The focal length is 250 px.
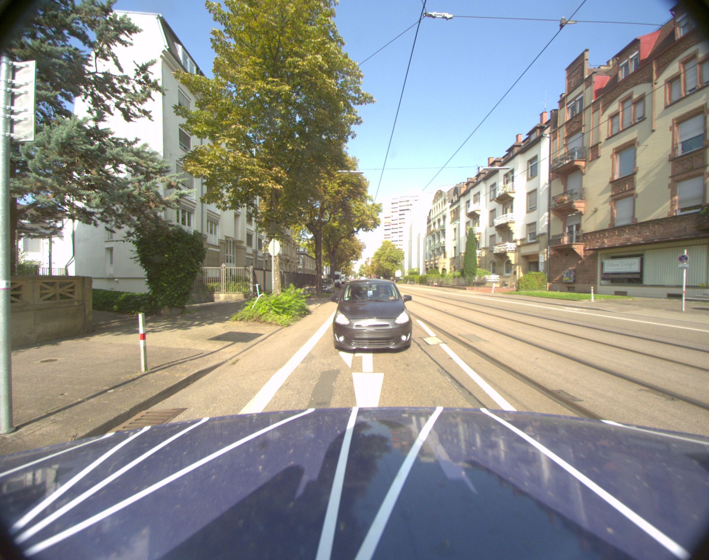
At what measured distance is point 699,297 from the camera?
536 inches

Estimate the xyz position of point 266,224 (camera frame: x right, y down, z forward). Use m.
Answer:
(-3.65, -2.37, 10.16)

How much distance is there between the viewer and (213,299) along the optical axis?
16.4m

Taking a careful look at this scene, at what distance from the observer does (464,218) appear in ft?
141

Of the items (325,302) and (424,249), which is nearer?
(325,302)

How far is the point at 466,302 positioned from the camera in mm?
16173

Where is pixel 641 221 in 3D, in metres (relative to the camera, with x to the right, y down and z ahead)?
(19.20, -4.10, 16.72)

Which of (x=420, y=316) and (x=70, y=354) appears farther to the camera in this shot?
(x=420, y=316)

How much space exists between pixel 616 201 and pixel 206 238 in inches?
1269

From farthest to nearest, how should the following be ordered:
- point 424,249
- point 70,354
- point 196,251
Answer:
1. point 424,249
2. point 196,251
3. point 70,354

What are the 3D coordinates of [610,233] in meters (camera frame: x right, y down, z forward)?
(19.13, -3.73, 18.72)

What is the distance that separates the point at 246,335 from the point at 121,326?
4166 mm

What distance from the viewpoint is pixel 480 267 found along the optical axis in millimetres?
37071

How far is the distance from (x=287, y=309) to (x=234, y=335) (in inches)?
83.4

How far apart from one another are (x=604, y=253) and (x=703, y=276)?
5.67m

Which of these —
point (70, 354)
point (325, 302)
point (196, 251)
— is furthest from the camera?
point (325, 302)

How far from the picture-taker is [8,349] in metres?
4.69

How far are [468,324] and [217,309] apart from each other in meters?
11.0

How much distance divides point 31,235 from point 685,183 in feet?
98.1

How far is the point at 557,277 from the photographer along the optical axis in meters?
23.5

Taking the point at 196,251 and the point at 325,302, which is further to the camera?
the point at 325,302

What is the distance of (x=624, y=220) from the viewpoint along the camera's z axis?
17918 mm

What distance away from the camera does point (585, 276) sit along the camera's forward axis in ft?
68.0
